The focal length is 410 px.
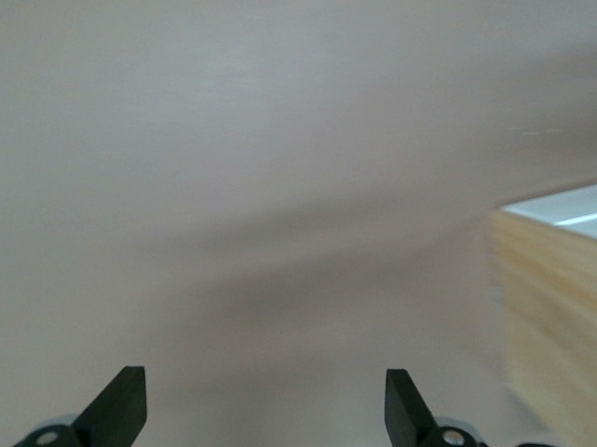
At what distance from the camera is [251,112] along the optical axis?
0.46 m

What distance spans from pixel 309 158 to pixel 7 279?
38.8cm

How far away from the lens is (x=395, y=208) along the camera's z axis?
50.0 centimetres

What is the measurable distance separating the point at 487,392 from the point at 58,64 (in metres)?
0.68

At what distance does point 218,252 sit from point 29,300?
0.24 meters

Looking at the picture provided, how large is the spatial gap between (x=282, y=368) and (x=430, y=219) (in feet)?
0.89

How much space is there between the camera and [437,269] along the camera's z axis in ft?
1.72

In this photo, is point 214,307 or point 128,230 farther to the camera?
point 214,307

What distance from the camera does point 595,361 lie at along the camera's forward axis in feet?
1.30

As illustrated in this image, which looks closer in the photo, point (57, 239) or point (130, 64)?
point (130, 64)

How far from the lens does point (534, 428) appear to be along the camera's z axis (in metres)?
0.59

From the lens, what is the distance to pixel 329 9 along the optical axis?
17.43 inches

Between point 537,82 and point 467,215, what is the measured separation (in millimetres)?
175

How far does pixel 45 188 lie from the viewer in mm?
459

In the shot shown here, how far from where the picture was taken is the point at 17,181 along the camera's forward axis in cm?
45.4

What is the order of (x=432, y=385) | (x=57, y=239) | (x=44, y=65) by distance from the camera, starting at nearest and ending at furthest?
(x=44, y=65)
(x=57, y=239)
(x=432, y=385)

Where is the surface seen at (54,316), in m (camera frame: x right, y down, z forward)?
(-0.301, 0.114, 0.494)

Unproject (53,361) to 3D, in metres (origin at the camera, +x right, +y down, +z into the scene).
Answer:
(-0.310, 0.175, 0.506)

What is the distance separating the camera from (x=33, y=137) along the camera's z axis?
44.6cm

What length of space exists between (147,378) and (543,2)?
2.150 feet

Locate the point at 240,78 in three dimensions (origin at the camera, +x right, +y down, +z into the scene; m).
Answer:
(-0.065, -0.162, 0.451)

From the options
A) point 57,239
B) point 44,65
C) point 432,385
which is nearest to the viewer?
point 44,65
